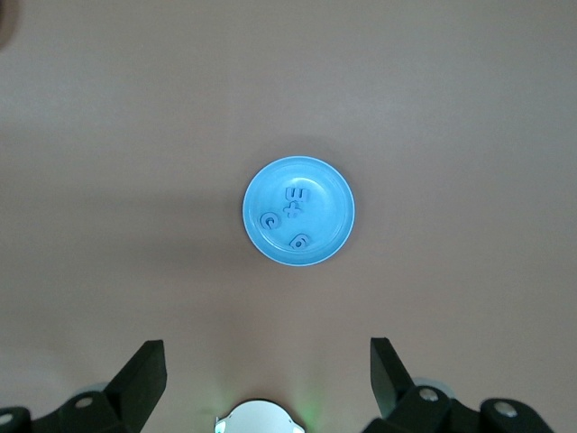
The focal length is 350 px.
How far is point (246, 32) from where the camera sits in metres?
0.58

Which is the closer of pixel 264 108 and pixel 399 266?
pixel 264 108

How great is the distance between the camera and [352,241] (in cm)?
64.5

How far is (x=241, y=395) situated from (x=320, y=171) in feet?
1.60

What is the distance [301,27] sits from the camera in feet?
1.88

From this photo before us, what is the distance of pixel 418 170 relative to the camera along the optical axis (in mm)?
615

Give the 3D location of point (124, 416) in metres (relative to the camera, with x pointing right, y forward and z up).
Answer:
(-0.055, 0.115, -0.066)

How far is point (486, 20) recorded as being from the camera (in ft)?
1.84

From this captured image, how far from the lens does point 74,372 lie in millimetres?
725

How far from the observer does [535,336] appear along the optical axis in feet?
2.20

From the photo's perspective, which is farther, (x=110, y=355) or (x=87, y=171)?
(x=110, y=355)

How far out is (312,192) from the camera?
62.5cm

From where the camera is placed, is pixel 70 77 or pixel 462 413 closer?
pixel 462 413

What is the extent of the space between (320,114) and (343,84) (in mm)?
62

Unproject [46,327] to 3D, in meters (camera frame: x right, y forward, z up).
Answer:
(-0.499, 0.706, -0.225)

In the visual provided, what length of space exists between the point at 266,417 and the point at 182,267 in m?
0.34

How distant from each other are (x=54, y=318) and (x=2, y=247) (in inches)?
6.73

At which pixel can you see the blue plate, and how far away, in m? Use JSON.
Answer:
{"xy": [262, 244], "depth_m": 0.636}
